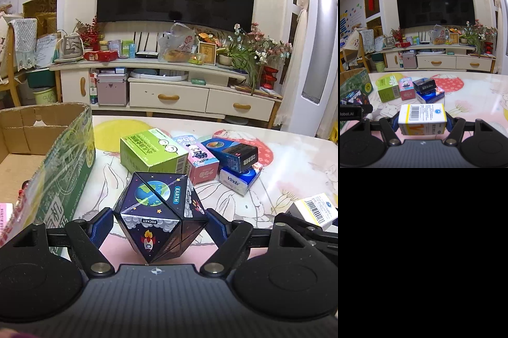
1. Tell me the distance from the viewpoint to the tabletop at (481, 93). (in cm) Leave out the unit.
26.8
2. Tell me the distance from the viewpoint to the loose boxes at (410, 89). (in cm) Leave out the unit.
26.6
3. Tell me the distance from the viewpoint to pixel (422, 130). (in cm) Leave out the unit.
10.4
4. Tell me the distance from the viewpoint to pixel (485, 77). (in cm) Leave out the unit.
35.5
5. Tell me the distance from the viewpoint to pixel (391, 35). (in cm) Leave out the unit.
129.8
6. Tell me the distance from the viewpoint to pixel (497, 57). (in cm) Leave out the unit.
96.6
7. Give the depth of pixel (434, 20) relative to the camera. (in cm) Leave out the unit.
115.2
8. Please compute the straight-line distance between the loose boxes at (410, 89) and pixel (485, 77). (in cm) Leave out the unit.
31.7
